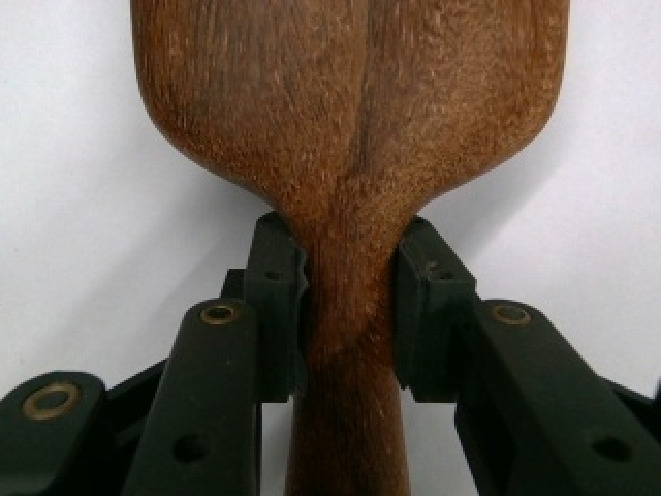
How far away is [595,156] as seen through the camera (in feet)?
0.38

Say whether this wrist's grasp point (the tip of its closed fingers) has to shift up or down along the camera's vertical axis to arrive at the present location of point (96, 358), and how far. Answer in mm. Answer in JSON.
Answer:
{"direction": "down", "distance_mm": 20}

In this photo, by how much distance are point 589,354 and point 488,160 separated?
0.07 meters

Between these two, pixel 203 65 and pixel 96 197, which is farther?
pixel 96 197

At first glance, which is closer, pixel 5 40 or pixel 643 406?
pixel 643 406

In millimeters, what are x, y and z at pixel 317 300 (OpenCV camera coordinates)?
(-2, 9, 77)

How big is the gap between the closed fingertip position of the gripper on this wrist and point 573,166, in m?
0.06

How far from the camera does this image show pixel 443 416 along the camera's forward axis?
109 millimetres

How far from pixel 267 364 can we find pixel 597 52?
114mm

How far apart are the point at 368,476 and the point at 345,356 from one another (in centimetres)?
2.2

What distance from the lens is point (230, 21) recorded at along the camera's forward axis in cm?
7.0

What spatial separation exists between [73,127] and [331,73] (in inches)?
3.21

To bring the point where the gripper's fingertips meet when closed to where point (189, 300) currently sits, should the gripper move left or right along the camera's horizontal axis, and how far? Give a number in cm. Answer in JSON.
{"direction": "left", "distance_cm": 4.0}

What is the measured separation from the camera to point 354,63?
0.07 meters

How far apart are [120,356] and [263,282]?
6.2 cm

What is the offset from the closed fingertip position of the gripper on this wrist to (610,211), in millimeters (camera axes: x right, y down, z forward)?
(65, -17, 0)

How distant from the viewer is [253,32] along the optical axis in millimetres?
69

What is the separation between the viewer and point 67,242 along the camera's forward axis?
11.2 cm

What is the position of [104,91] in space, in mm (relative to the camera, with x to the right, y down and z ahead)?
(-60, -41, 115)

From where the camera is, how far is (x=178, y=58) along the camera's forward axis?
2.88 inches

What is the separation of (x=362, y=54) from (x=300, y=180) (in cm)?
2.2

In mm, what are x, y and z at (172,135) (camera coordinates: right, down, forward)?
(-27, -19, 76)

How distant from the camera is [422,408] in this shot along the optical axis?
4.29 inches

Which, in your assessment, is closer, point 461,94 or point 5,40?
point 461,94

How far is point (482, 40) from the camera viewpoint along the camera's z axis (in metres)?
0.07
